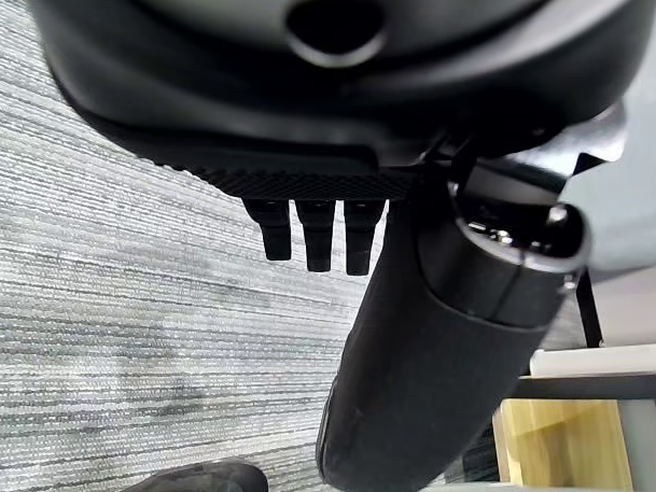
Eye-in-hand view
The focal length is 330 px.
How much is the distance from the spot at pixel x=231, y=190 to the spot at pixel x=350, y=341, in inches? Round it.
2 inches
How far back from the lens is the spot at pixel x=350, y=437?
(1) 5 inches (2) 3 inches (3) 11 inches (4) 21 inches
(2) 3 inches
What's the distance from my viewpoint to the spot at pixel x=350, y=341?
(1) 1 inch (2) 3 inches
(2) 3 inches
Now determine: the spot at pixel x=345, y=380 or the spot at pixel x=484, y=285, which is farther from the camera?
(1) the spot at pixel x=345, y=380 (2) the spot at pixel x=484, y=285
(1) the spot at pixel x=345, y=380
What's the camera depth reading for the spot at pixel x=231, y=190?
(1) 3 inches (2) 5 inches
(1) 3 inches
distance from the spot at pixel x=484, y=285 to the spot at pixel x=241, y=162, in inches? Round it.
2 inches
